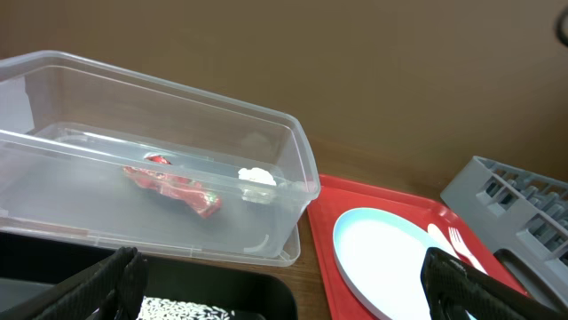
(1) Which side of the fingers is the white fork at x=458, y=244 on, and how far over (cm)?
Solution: 26.9 centimeters to the right
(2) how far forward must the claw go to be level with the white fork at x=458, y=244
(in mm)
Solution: 270 millimeters
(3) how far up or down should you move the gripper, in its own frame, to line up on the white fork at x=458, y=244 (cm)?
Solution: 23.7 centimeters down
